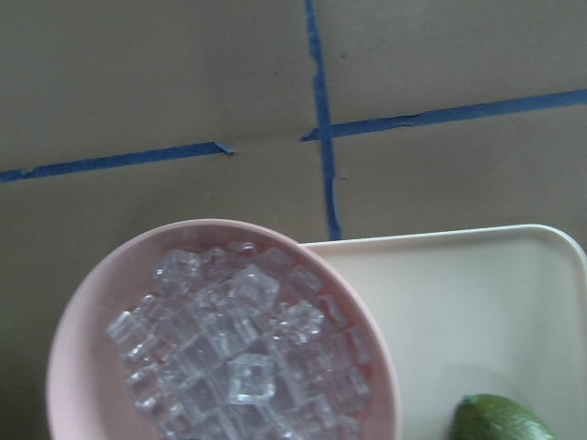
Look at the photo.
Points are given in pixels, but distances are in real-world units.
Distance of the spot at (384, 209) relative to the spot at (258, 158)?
10.8 cm.
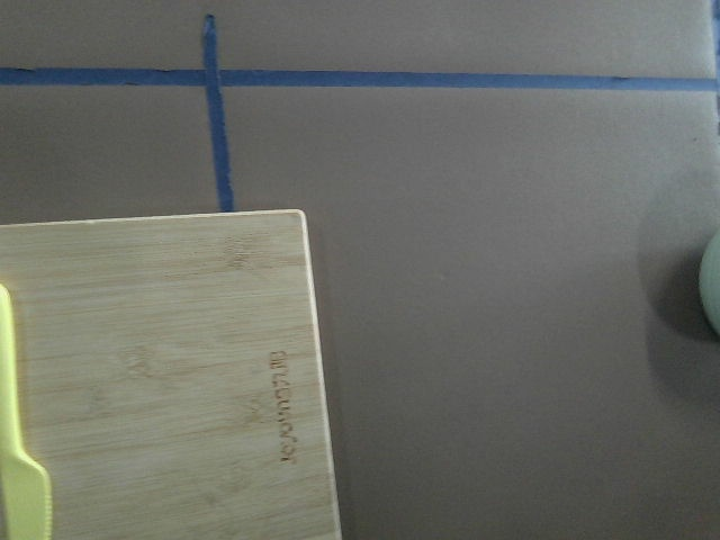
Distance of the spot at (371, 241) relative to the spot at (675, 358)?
26.6 cm.
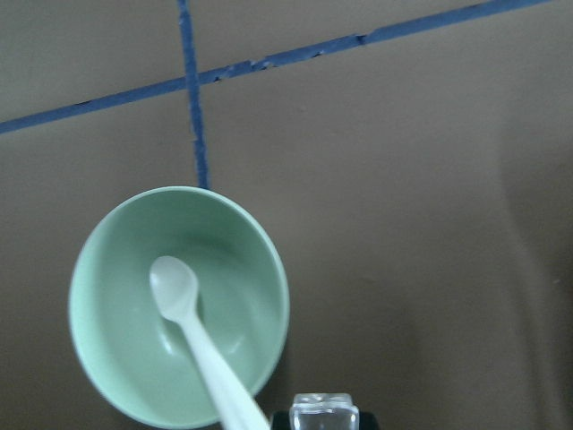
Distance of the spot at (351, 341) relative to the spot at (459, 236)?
9.5 cm.
